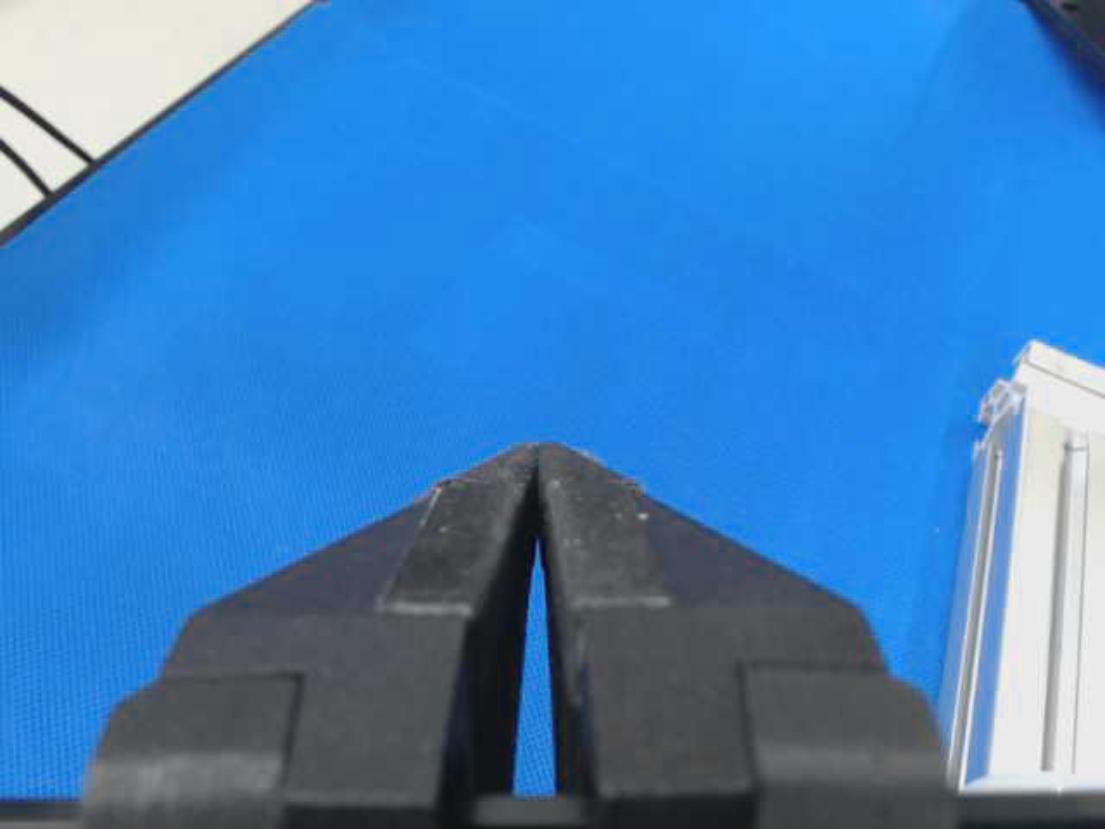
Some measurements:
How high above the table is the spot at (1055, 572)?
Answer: Its height is 2.1 cm.
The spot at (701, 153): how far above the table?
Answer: Its height is 0.0 cm.
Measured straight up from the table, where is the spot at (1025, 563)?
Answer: It's 2.4 cm up.
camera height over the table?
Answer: The camera is at 22.5 cm.
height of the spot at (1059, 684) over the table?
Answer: Its height is 2.0 cm.
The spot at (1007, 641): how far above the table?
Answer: It's 2.4 cm up.
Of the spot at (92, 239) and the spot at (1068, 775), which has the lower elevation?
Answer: The spot at (92, 239) is lower.
